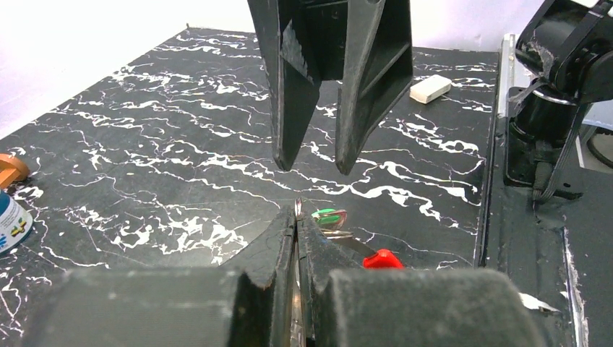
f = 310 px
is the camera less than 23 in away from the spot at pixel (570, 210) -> Yep.
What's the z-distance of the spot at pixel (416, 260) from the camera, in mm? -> Close to 284 mm.
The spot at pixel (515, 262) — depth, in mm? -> Roughly 277 mm.
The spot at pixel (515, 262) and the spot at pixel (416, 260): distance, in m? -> Around 0.087 m, point to point.
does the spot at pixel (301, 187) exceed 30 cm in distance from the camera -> Yep.
